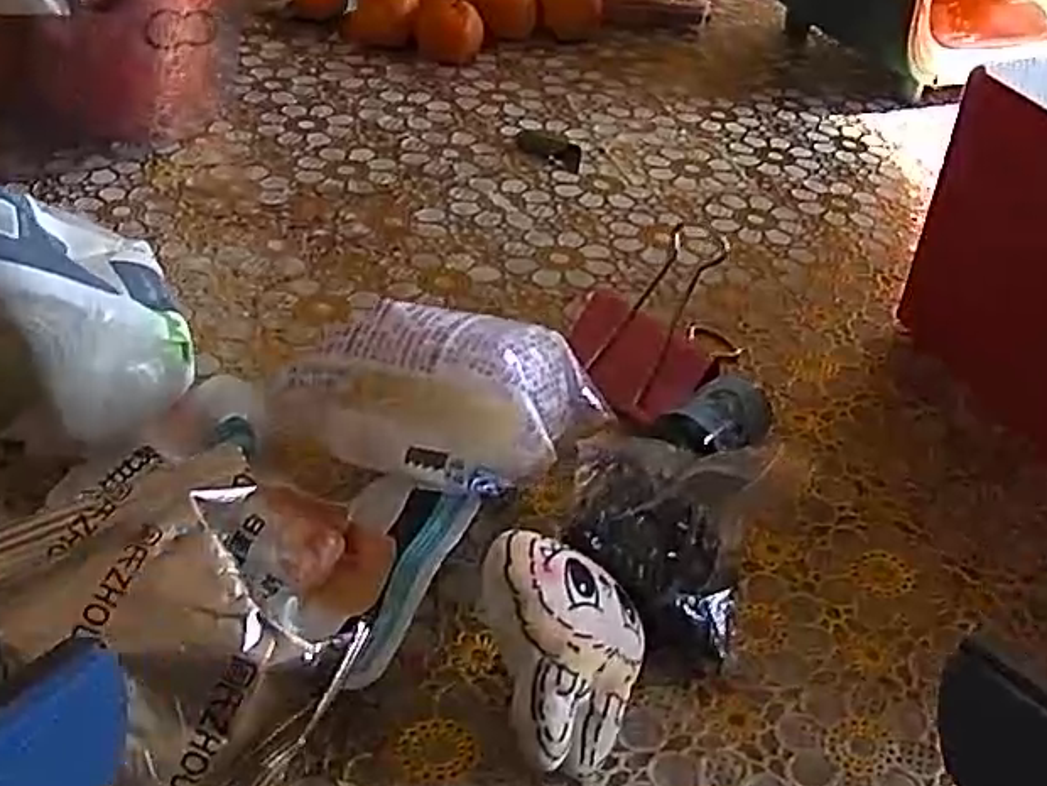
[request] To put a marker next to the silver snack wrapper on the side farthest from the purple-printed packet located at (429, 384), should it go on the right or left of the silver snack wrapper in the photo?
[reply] left
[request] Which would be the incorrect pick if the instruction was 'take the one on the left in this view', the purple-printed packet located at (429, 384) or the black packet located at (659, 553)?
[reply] the black packet
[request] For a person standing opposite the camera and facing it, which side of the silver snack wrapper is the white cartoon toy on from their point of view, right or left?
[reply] left
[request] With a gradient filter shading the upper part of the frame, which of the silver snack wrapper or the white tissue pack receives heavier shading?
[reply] the white tissue pack
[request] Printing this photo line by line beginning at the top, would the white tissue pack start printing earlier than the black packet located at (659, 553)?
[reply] yes
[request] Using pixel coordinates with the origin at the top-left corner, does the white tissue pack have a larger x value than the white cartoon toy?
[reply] no
